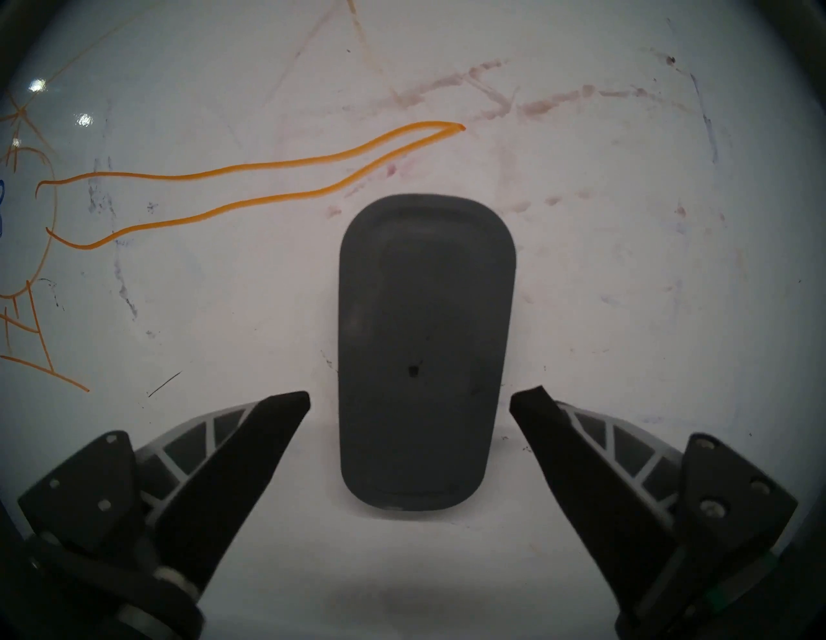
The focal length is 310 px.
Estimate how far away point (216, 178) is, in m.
0.11
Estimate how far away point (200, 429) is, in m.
0.07
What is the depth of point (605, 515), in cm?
6.1
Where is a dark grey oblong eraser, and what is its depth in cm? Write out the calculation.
Location: (424, 353)
Opposite edges: (338, 350), (505, 356)
Apparent size = √((505 - 338)² + (356 - 350)²) = 167 px
Physical size ≈ 5.8 cm
Distance = focal length × physical size / apparent size = 310 × 5.8 / 167 = 10.8 cm
